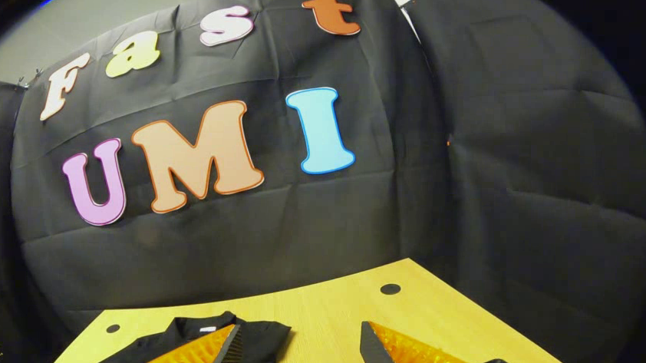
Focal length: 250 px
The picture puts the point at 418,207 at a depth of 84.4 cm.
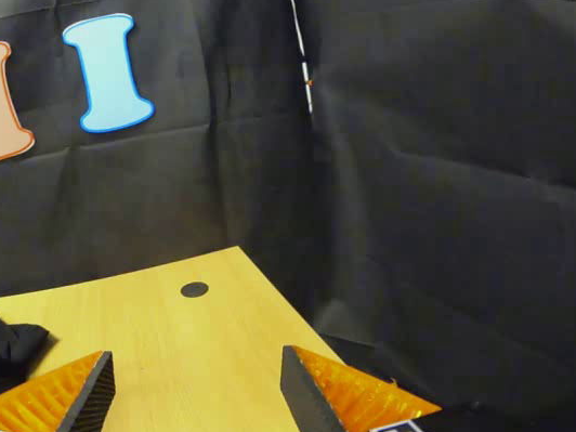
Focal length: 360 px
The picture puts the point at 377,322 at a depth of 99.8 cm.
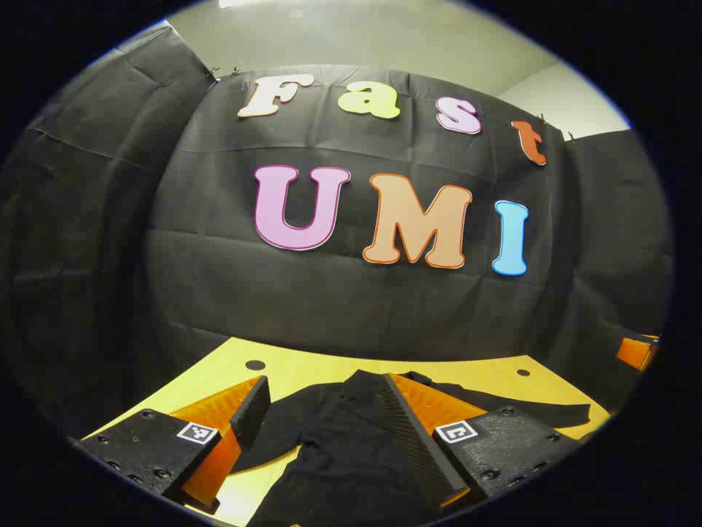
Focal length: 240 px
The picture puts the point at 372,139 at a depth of 69.3 cm.
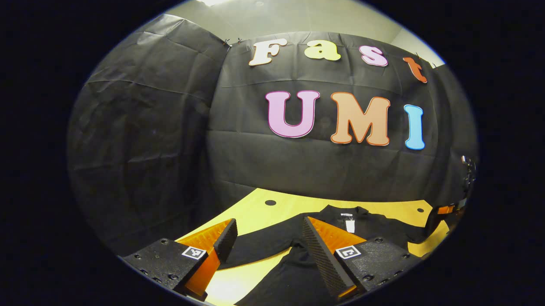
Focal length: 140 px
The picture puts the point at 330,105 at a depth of 64.8 cm.
